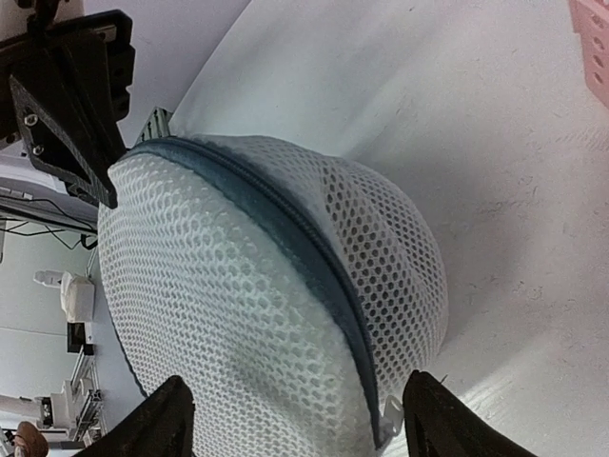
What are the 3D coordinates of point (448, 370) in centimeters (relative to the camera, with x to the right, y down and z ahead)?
(8.9, 8.3, 16.6)

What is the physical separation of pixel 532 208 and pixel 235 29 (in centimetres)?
50.8

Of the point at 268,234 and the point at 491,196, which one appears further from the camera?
the point at 491,196

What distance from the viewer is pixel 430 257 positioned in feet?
0.477

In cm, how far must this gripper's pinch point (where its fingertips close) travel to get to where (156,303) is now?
6.2

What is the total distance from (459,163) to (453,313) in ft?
0.307

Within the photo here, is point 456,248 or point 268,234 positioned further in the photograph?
point 456,248

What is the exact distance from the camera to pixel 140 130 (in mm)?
577

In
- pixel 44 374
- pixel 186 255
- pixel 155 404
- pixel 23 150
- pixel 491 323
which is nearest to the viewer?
pixel 155 404

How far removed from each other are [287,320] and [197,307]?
3.6 centimetres

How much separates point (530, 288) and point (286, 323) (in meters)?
0.147

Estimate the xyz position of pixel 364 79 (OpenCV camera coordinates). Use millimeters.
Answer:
(57, -128, 255)

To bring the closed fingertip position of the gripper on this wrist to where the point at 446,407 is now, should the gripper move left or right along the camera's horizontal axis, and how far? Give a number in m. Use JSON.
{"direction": "right", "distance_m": 0.035}

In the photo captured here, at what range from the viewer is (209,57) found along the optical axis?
0.519 m

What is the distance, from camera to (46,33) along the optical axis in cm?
10.7

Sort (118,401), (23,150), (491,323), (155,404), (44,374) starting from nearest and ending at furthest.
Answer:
(155,404), (491,323), (23,150), (118,401), (44,374)

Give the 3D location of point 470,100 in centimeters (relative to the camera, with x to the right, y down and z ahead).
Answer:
(11.6, -8.7, 18.7)

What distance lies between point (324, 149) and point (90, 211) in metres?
0.591

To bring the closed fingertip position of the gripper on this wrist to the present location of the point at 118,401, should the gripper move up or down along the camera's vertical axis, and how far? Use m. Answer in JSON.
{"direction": "down", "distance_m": 0.273}

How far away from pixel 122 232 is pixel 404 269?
0.116 m

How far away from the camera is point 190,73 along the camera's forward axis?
52.7 cm

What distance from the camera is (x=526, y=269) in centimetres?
14.8

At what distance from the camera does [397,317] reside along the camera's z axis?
0.401 ft

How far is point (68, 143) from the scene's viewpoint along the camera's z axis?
110 millimetres

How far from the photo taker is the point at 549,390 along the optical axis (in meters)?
0.123

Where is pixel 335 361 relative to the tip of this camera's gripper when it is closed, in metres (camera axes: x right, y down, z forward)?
(0.008, -0.020, -0.022)

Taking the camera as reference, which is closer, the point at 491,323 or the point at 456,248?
the point at 491,323
